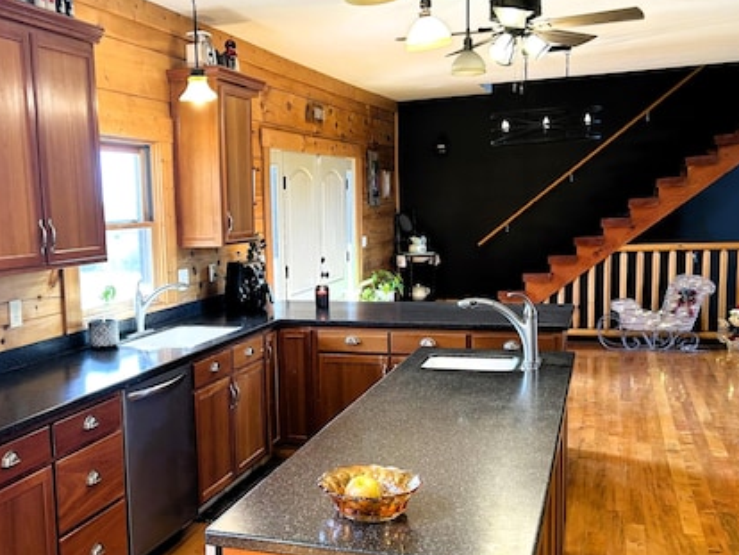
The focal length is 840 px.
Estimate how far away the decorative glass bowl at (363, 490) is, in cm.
184.8
